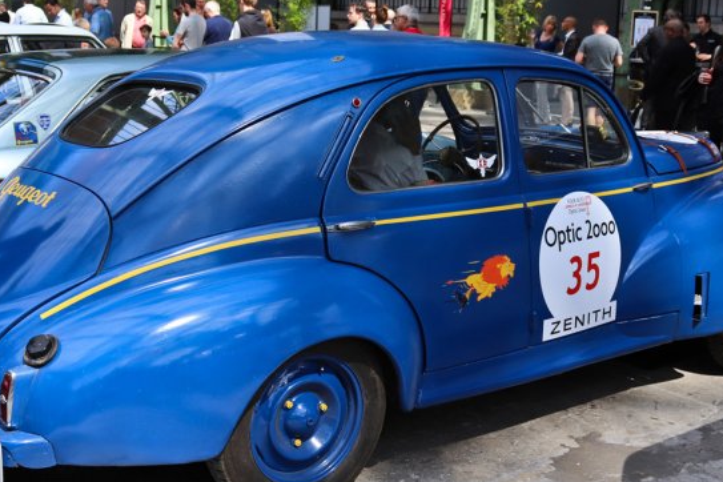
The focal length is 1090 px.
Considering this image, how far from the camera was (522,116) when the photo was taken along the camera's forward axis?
487 cm

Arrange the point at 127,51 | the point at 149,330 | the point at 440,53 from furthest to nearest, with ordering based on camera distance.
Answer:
the point at 127,51 → the point at 440,53 → the point at 149,330

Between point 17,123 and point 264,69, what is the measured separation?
2886 mm

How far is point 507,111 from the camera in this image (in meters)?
4.79

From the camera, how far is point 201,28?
14886 millimetres

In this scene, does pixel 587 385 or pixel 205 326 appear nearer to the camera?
pixel 205 326

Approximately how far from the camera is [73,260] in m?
3.89

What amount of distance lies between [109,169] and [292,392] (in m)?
1.09

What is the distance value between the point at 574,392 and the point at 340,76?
7.38 feet

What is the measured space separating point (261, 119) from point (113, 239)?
2.39ft

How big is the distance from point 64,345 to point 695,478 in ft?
8.80

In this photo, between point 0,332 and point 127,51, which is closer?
point 0,332

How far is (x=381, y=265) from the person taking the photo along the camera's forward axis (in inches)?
167

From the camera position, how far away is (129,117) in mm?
4462

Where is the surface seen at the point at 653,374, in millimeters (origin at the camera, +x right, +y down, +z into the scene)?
(1571, 721, 5975)

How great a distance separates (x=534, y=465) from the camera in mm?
4723

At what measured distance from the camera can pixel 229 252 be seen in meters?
3.98

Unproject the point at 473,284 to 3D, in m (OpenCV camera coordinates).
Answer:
(0.46, 0.18, 4.52)

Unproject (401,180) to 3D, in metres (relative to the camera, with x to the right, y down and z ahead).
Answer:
(0.16, -0.25, 4.44)

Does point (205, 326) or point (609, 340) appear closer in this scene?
point (205, 326)

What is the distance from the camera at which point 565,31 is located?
678 inches

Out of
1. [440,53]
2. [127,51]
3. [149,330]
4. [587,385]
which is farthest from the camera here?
[127,51]

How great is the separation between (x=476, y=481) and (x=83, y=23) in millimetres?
15401
